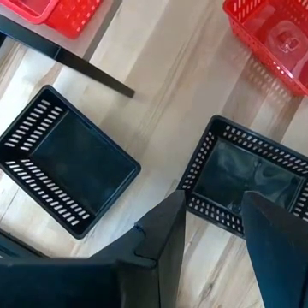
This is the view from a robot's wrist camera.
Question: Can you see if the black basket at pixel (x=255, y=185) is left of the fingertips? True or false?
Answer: False.

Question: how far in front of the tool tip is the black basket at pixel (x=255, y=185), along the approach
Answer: 235 millimeters.

